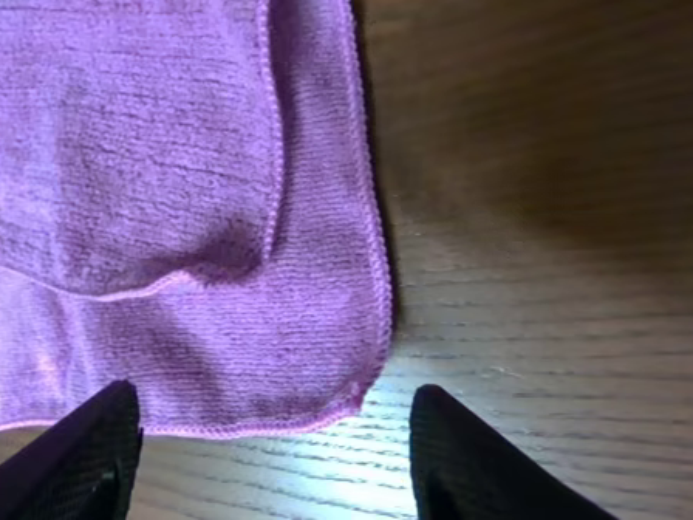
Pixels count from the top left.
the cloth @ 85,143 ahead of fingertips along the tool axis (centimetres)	11.9
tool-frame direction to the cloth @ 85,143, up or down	up
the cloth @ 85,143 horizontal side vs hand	left
